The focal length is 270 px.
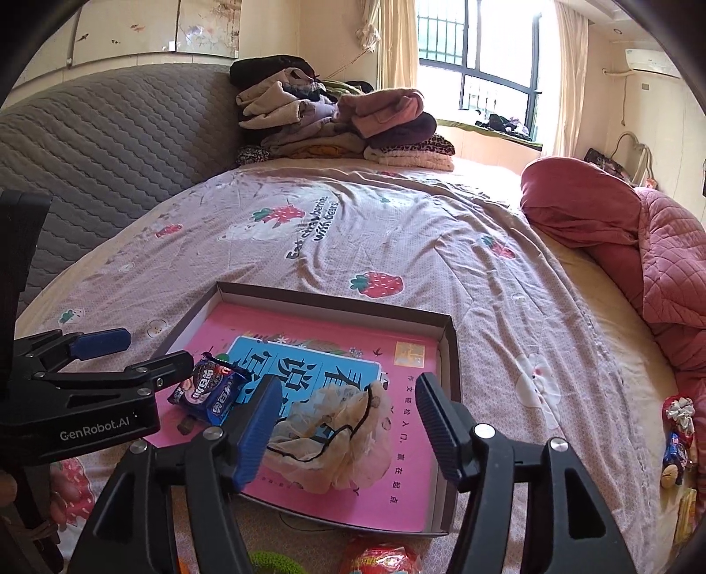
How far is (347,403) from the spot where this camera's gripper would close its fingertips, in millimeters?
70

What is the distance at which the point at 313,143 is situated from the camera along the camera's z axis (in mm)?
1020

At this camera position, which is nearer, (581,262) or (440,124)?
(581,262)

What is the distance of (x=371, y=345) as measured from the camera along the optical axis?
0.949ft

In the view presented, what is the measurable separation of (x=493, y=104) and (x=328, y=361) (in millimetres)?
3493

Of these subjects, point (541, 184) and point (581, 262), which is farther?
point (541, 184)

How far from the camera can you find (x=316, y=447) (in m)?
0.17

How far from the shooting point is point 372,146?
3.189 ft

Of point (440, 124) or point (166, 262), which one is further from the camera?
point (440, 124)

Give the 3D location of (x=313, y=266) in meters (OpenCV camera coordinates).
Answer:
(-0.055, -0.063, 0.400)

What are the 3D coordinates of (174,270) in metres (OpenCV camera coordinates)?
(-0.298, -0.066, 0.388)

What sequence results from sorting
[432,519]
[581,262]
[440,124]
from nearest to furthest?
[432,519]
[581,262]
[440,124]

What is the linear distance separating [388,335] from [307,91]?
1.29 meters

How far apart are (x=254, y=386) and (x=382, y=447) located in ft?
0.48

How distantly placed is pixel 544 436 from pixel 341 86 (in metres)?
1.91

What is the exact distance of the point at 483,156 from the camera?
2102 mm

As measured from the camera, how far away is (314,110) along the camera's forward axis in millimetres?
952

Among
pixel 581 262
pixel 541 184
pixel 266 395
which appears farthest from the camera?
pixel 541 184

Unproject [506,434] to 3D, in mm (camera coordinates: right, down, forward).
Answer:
(148, 119, 206)

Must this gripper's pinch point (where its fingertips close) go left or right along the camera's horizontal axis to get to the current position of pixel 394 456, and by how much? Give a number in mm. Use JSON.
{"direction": "right", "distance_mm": 35}

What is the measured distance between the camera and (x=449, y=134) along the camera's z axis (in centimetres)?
207.7

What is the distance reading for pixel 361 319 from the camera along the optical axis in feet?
1.02

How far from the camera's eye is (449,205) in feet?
1.95

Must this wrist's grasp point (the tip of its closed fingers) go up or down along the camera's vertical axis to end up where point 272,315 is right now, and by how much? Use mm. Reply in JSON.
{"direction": "up", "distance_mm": 29}

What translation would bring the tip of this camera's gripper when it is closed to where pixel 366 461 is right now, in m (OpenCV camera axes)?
(0.009, 0.058, 0.020)

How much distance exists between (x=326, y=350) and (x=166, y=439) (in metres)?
0.19

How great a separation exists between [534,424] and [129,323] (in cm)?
51.3
